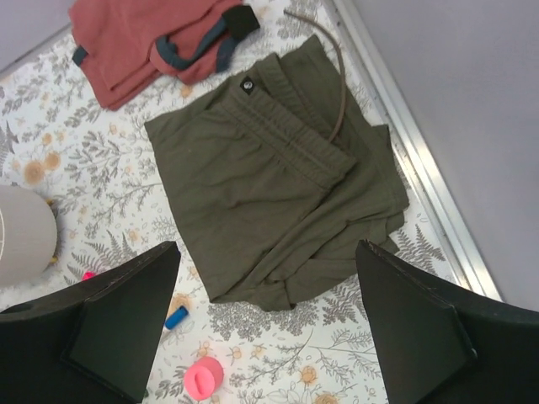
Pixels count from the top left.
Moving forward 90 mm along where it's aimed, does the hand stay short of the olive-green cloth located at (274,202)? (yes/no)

Yes

